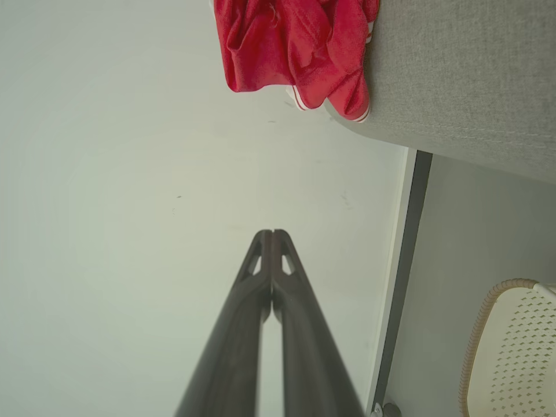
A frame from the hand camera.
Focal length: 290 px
Tell me the distance from the viewpoint to the spot at [199, 303]. I need it in centimetres.
=> 74.6 cm
Tell me the distance from the viewpoint to the spot at [45, 285]. I need it in centimetres.
=> 66.9 cm
The spot at [398, 14] is how far from the camera in centimetres?
=> 20.2 cm
what depth is the spot at [121, 198] at
I need it in centimetres.
=> 62.3 cm
Quick one: depth of the spot at [88, 372] in centimetres?
=> 78.6 cm
Let me know the depth of the spot at [533, 357]. I need it in centimetres.
=> 40.7 cm
The spot at [121, 198] from the spot at [88, 372], distance in centimetres?
=> 57.8 cm
Calculate the distance from the spot at [339, 312] to the spot at [199, 303]. I need it in centimetres.
=> 40.5 cm
